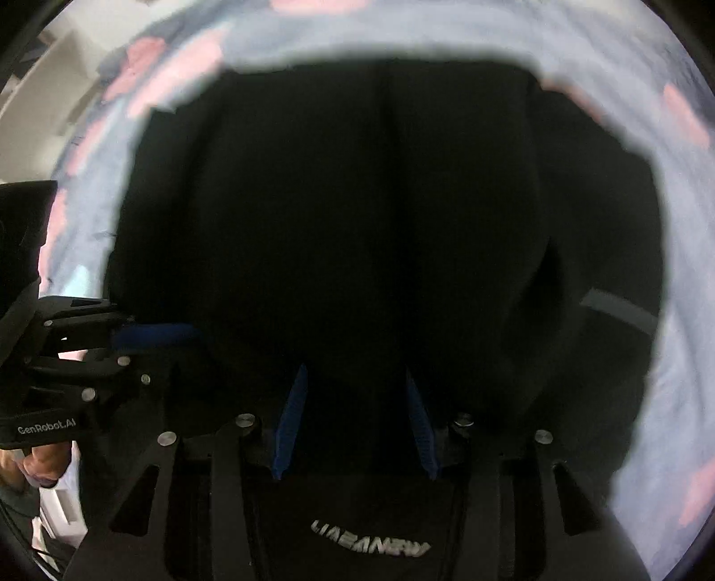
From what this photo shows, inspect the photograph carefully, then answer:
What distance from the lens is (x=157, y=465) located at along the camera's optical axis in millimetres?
50

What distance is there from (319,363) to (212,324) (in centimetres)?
6.1

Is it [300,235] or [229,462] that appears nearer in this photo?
[229,462]

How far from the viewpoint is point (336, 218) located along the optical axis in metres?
0.115

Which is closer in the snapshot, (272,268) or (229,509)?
(229,509)

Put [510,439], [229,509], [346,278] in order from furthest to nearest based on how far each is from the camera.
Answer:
[346,278]
[510,439]
[229,509]

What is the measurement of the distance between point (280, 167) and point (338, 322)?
79mm

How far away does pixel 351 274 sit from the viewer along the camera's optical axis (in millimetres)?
114

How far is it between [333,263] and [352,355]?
0.131 ft

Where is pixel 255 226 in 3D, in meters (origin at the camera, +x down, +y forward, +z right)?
(-0.033, 0.122, -0.048)

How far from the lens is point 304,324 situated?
11.9cm

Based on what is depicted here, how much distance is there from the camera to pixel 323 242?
116mm

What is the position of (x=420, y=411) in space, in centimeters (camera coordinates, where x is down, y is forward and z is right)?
(4.1, 9.0, 2.3)

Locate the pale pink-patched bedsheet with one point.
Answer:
[684,313]

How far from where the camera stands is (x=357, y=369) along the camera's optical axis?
115mm

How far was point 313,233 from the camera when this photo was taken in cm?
11.6

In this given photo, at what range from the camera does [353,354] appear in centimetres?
11.6

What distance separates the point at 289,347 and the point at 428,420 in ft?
0.227
